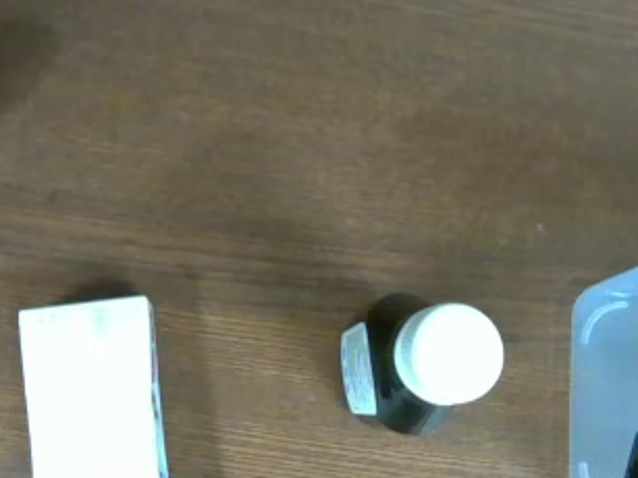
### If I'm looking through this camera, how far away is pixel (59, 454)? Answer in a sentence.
I'd estimate 253 mm.

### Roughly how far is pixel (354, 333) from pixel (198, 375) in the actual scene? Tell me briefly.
Somewhere around 75 mm.

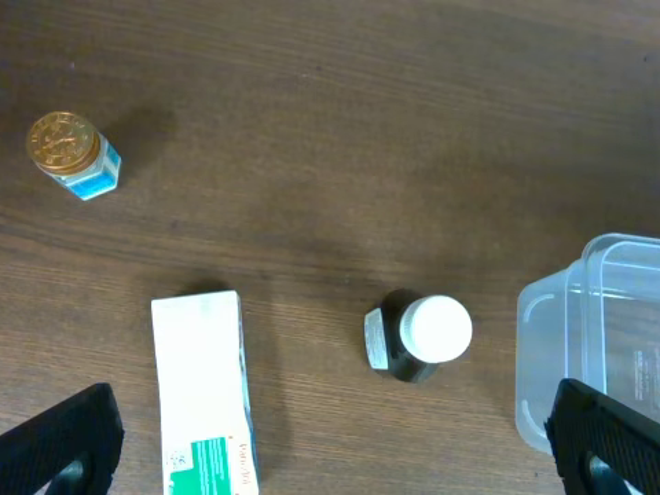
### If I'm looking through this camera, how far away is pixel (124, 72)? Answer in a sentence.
I'd estimate 343 mm.

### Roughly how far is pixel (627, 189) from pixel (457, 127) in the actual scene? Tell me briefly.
Somewhere around 150 mm.

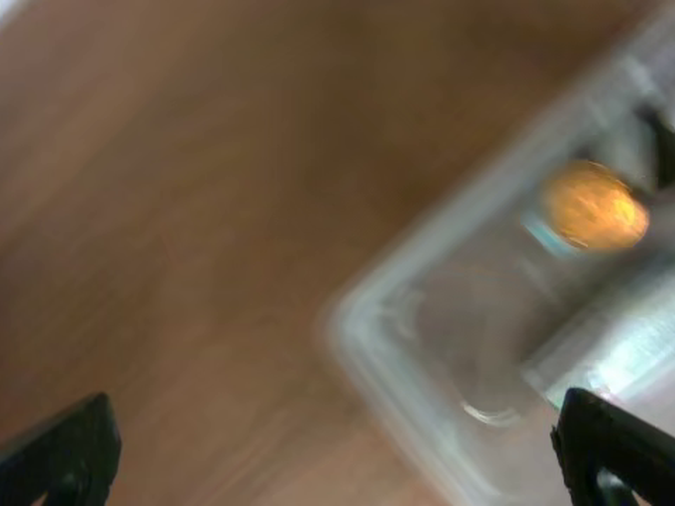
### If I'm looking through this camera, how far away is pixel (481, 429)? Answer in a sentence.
I'd estimate 282 mm.

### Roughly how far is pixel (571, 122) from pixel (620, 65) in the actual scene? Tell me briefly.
Somewhere around 45 mm.

